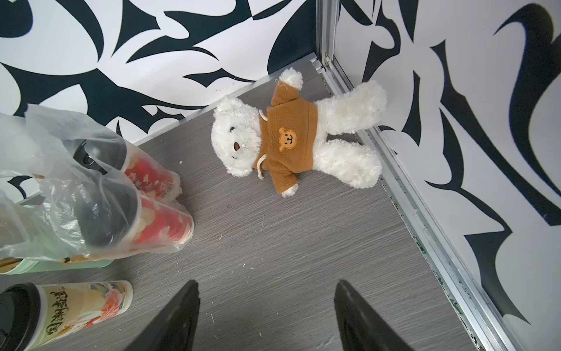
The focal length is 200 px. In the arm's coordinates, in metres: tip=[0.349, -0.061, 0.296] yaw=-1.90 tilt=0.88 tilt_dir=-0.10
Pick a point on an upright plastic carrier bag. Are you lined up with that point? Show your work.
Upright plastic carrier bag: pixel (91, 188)
Where the gripper would land if it went straight down: (313, 270)
Gap right in the image ~ -0.227 m
Gap up in the image ~ 0.083 m
Image right, in the arm's axes = (cos(yaw), sin(yaw)) = (cos(-1.90), sin(-1.90)) = (-0.323, -0.946)
Image up, in the arm's axes = (-sin(yaw), cos(yaw)) = (0.946, -0.323)
Move = gap right * image right + gap up * image up = -0.227 * (-0.323, -0.946) + 0.083 * (0.946, -0.323) = (0.152, 0.188) m
Target = tip + move = (0.349, -0.061) + (0.152, 0.188) = (0.501, 0.127) m
Distance to move = sqrt(0.152**2 + 0.188**2) = 0.242 m
Lined up (within 0.02 m)? 0.242 >= 0.02, so no
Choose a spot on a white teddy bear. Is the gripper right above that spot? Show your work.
White teddy bear: pixel (291, 137)
Where the gripper would land if it went straight down: (313, 270)
Gap right in the image ~ -0.018 m
Gap up in the image ~ 0.206 m
Image right, in the arm's axes = (cos(yaw), sin(yaw)) = (cos(-1.90), sin(-1.90)) = (-0.323, -0.946)
Image up, in the arm's axes = (-sin(yaw), cos(yaw)) = (0.946, -0.323)
Move = gap right * image right + gap up * image up = -0.018 * (-0.323, -0.946) + 0.206 * (0.946, -0.323) = (0.201, -0.050) m
Target = tip + move = (0.349, -0.061) + (0.201, -0.050) = (0.550, -0.111) m
Distance to move = sqrt(0.201**2 + (-0.050)**2) = 0.207 m
Lined up (within 0.02 m)? 0.207 >= 0.02, so no
